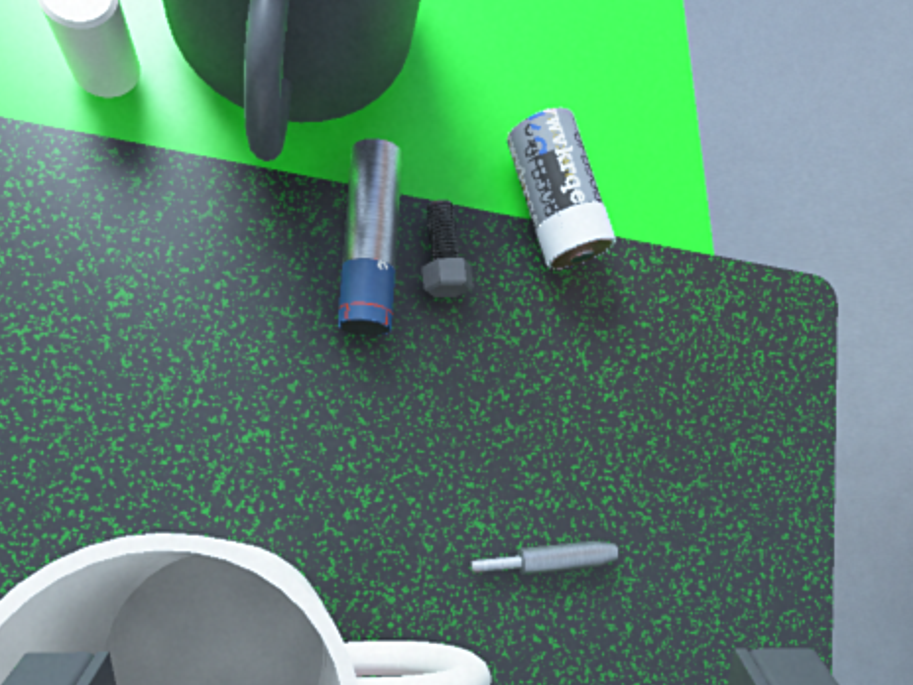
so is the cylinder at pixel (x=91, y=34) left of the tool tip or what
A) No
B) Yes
B)

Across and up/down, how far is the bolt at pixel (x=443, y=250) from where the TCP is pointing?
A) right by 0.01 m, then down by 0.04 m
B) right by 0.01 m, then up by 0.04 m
B)

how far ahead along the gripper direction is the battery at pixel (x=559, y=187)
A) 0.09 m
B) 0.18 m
B)

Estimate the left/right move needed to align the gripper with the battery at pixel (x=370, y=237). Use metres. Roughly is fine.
Left by 0.02 m

